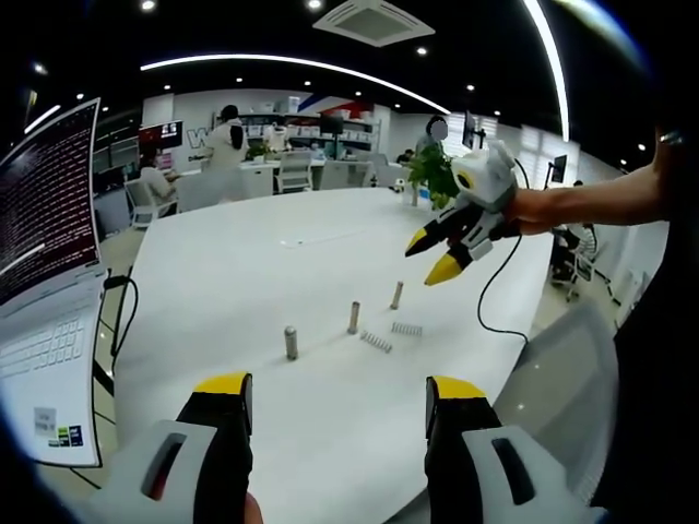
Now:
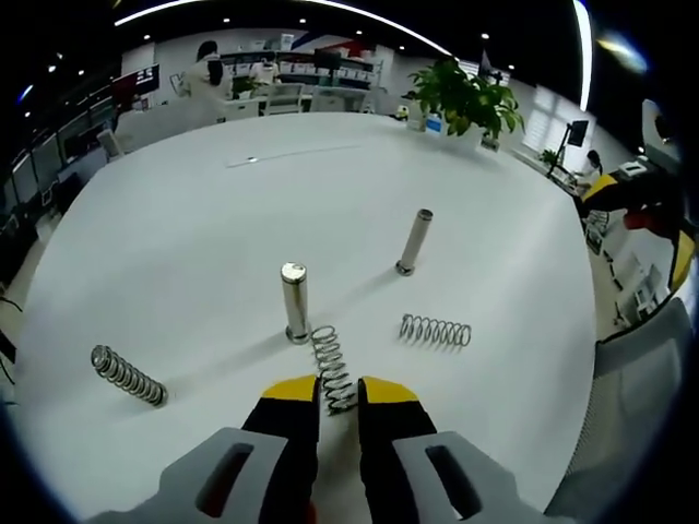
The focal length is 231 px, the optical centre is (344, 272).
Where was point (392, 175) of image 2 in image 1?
[390, 254]
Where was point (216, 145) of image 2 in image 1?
[266, 226]
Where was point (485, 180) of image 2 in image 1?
hidden
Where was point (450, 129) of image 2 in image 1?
[434, 205]
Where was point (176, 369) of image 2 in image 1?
[300, 346]
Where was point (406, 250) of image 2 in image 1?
[394, 299]
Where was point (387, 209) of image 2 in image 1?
[386, 278]
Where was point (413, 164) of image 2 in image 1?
[404, 243]
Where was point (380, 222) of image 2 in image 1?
[383, 286]
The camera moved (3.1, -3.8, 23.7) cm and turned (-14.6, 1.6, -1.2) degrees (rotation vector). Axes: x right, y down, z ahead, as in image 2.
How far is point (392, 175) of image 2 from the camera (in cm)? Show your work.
In image 1: (390, 254)
Lens distortion: too large to triangulate
Depth ≈ 35.6 cm
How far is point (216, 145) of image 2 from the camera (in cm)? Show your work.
In image 1: (266, 226)
Lens distortion: too large to triangulate
Depth ≈ 43.6 cm
